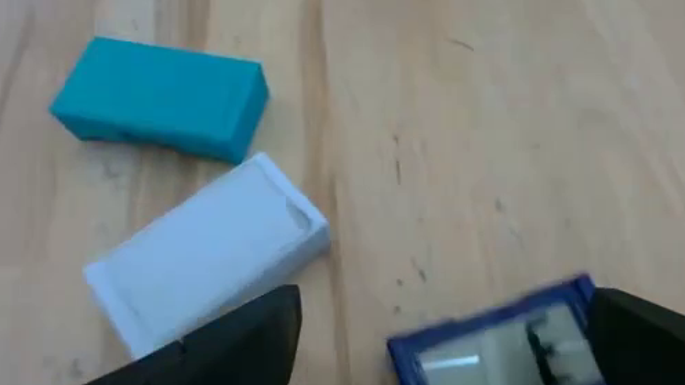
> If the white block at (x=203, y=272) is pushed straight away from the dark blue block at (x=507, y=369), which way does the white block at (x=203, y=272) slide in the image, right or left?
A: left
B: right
A
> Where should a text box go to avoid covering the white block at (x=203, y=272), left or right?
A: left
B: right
B
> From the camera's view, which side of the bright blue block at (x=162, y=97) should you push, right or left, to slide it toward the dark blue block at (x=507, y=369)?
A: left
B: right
A
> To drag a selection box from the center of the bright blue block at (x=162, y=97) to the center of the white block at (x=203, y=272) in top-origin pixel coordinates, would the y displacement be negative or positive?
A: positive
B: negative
A
